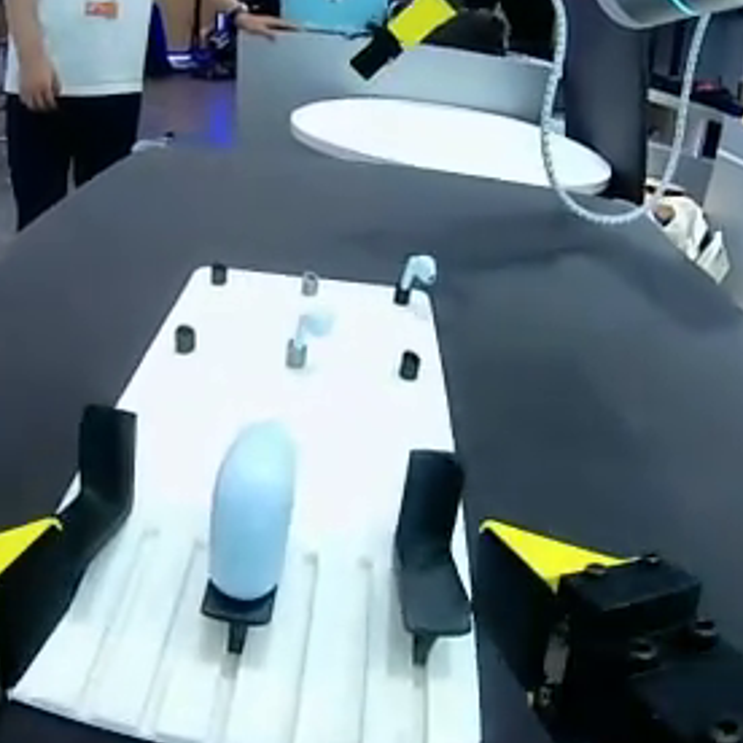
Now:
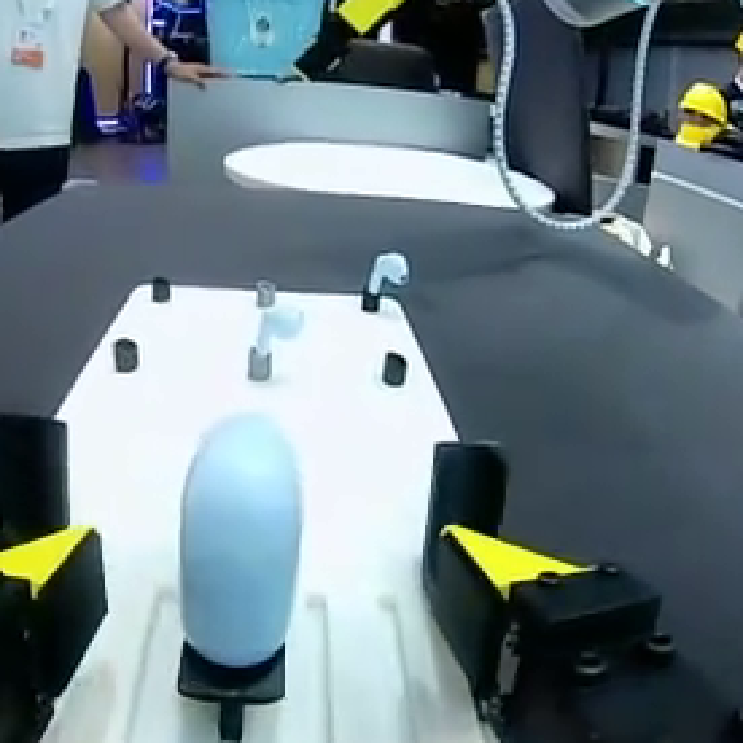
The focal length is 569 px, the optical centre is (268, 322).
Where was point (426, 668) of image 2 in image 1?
[383, 613]
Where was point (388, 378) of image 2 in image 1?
[404, 373]
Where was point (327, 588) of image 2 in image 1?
[320, 548]
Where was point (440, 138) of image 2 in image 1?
[505, 102]
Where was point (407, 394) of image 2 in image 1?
[417, 389]
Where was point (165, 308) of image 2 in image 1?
[221, 292]
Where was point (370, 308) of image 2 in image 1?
[401, 300]
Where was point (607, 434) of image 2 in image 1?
[585, 442]
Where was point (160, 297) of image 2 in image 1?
[217, 280]
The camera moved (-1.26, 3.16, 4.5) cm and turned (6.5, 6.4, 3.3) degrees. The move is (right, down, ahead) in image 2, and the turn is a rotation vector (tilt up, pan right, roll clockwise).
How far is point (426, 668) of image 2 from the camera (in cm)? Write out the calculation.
Match in image 1: (383, 613)
Lens distortion: too large to triangulate
Depth: about 11.3 cm
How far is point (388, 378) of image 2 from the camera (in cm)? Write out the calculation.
Match in image 1: (404, 373)
Lens distortion: small
With the camera's turn undone = (404, 373) rotated by (-6.5, -6.4, -3.3) degrees = (344, 431)
Disparity in y = 431 - 378 = 53 px
Pixels from centre = 431 - 322 = 109 px
Depth = (focal length * move down - pixels from centre * move ahead) / disparity = (569 * 3.16 - 109 * 4.5) / 53 = (1798.04 - 490.5) / 53 = 1307.54 / 53 = 24.7 cm
